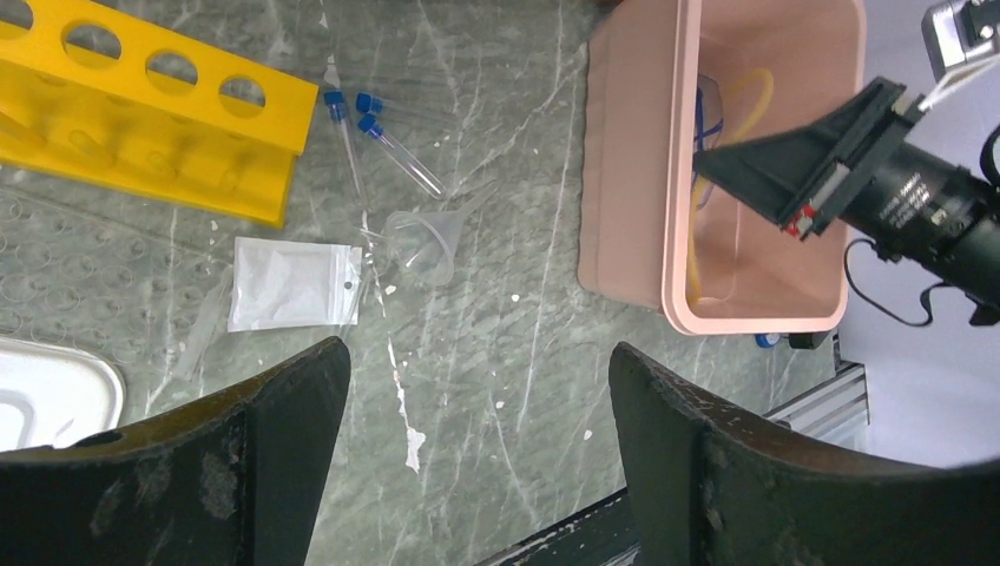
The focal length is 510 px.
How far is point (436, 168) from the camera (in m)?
0.410
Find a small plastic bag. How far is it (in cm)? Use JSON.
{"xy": [296, 280], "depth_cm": 35.0}
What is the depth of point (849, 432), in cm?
72.2
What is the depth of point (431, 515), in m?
0.424
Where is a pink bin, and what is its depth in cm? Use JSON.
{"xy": [664, 40], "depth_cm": 35.9}
